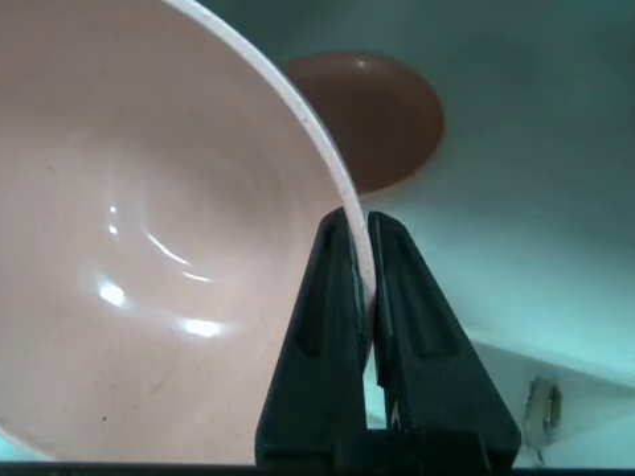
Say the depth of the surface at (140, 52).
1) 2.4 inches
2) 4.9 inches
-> 2
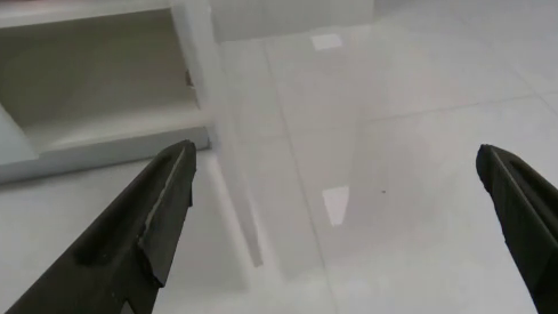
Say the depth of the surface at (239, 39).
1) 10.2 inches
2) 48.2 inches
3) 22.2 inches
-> 2
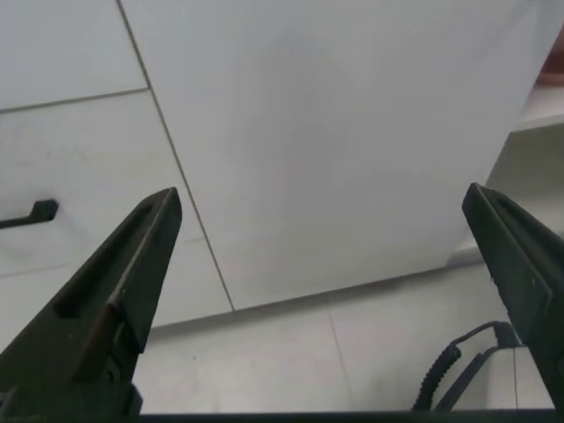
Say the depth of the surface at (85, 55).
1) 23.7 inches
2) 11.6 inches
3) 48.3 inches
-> 2
